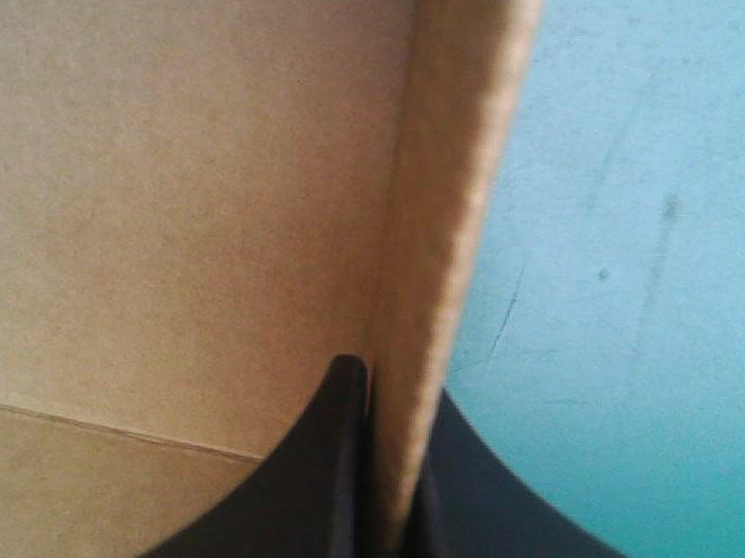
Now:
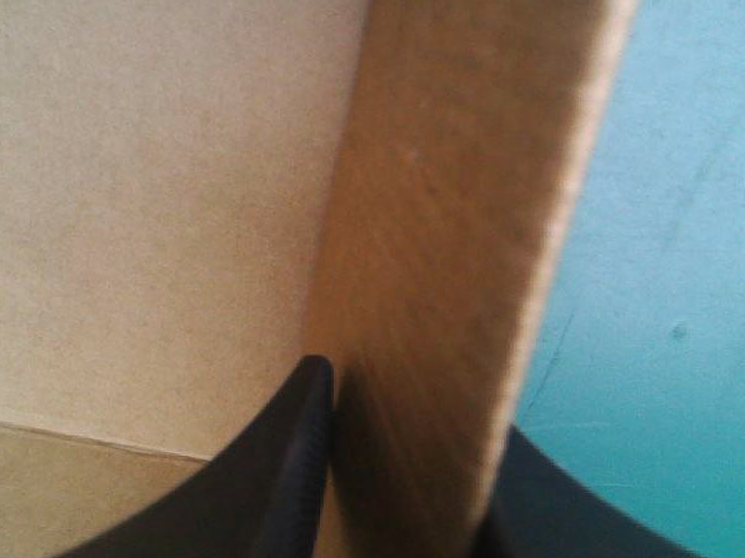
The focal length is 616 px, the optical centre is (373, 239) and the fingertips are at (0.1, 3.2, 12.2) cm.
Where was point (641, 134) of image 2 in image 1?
[565, 132]
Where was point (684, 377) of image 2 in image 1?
[608, 310]
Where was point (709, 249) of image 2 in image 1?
[619, 212]
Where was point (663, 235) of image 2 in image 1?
[585, 203]
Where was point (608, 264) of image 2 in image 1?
[547, 226]
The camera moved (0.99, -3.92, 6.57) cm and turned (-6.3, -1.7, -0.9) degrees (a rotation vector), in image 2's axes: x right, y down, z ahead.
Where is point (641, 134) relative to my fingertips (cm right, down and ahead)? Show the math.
Match in image 1: (565, 132)
Lens distortion: small
Corrected for the turn = (565, 132) rotated by (6.3, 1.7, 0.9) degrees = (593, 62)
Shift in y = 62 − 134 = -72 px
Pixels from centre = 62 − 239 = -177 px
Depth = (focal length × move down − pixels from centre × move ahead) / shift = (616 × (-3.92) − (-177) × 6.57) / (-72) = (-2414.72 − (-1162.89)) / (-72) = -1251.83 / (-72) = 17.4 cm
Right of the camera = (x − centre x) × depth / focal length = (641 − 373) × 17.4 / 616 = 7.6 cm
Down from the camera = (y − centre y) × depth / focal length = (134 − 239) × 17.4 / 616 = -3.0 cm
Offset = (right, down, depth) − fingertips = (7.6, -3.0, 17.4) − (0.1, 3.2, 12.2) = (7.5, -6.2, 5.2) cm
Between the fingers? no
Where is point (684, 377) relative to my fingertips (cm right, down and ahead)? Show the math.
Match in image 1: (608, 310)
Lens distortion: small
Corrected for the turn = (608, 310) rotated by (6.3, 1.7, 0.9) degrees = (627, 246)
Shift in y = 246 − 377 = -131 px
Pixels from centre = 246 − 239 = 7 px
Depth = (focal length × move down − pixels from centre × move ahead) / shift = (616 × (-3.92) − 7 × 6.57) / (-131) = (-2414.72 − 45.99) / (-131) = -2460.71 / (-131) = 18.8 cm
Right of the camera = (x − centre x) × depth / focal length = (684 − 373) × 18.8 / 616 = 9.5 cm
Down from the camera = (y − centre y) × depth / focal length = (377 − 239) × 18.8 / 616 = 4.2 cm
Offset = (right, down, depth) − fingertips = (9.5, 4.2, 18.8) − (0.1, 3.2, 12.2) = (9.4, 1.0, 6.6) cm
Between the fingers? no
